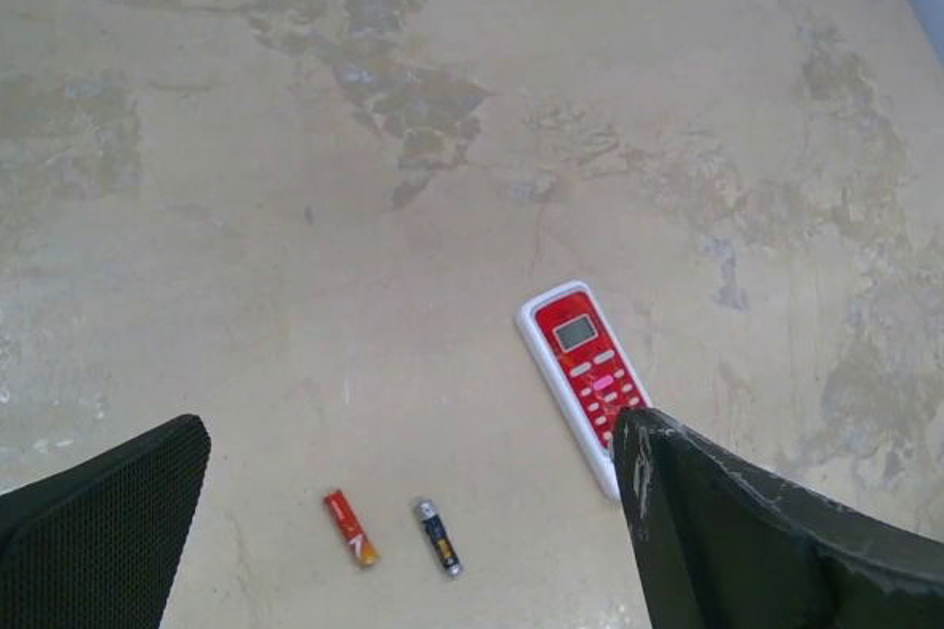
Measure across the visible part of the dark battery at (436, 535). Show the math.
Physical span ~ 4.4 cm
Opposite edges: (420, 499), (455, 575)
Span in pixels = sqrt((455 - 420)**2 + (575 - 499)**2) = 84 px
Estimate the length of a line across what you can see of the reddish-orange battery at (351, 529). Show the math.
Physical span ~ 4.3 cm
Opposite edges: (331, 494), (371, 565)
Span in pixels = sqrt((371 - 331)**2 + (565 - 494)**2) = 81 px
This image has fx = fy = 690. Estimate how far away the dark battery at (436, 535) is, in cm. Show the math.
Distance from the camera = focal length * physical span / span in pixels = 690 * 4.4 / 84 = 36.1 cm
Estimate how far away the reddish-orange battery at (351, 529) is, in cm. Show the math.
Distance from the camera = focal length * physical span / span in pixels = 690 * 4.3 / 81 = 36.6 cm
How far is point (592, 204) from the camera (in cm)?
48.1
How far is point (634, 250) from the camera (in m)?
0.48
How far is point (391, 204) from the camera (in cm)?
43.4
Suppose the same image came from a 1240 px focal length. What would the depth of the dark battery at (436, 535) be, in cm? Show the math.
Distance from the camera = focal length * physical span / span in pixels = 1240 * 4.4 / 84 = 65.0 cm
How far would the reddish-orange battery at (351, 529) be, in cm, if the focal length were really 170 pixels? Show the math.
Distance from the camera = focal length * physical span / span in pixels = 170 * 4.3 / 81 = 9.0 cm
